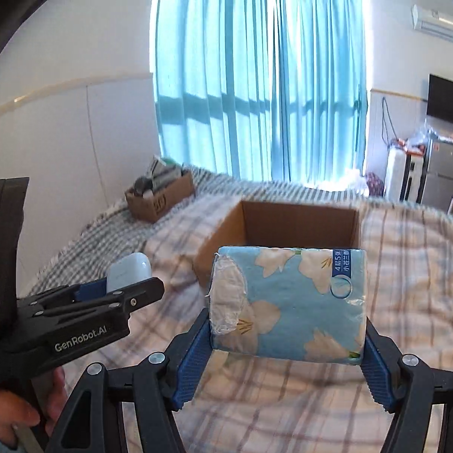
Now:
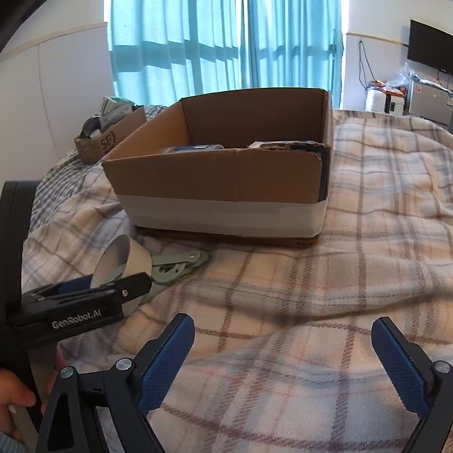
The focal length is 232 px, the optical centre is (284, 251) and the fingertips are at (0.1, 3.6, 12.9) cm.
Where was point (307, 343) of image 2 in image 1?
[333, 397]
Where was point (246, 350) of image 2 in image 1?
[299, 399]
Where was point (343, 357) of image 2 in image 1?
[353, 403]
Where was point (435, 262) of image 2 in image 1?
[417, 348]
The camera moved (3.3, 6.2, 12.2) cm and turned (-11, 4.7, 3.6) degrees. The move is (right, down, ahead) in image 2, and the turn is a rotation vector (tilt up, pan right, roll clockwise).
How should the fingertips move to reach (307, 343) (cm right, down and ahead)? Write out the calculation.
Match in image 1: (333, 397)
Lens distortion: too large to triangulate
Depth ≈ 14.4 cm
Right of the camera ≈ 1.5 cm
Down from the camera ≈ 6.1 cm
Offset = (right, down, depth) - fingertips = (1.5, 6.1, 14.4) - (0.1, 3.6, 12.9) = (1.4, 2.5, 1.5) cm
Is that point where the fingertips would close? no
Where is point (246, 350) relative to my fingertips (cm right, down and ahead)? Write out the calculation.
Match in image 1: (299, 399)
Lens distortion: too large to triangulate
Depth ≈ 14.1 cm
Right of the camera ≈ -2.5 cm
Down from the camera ≈ 6.4 cm
Offset = (right, down, depth) - fingertips = (-2.5, 6.4, 14.1) - (0.1, 3.6, 12.9) = (-2.6, 2.8, 1.2) cm
Is that point where the fingertips would close? no
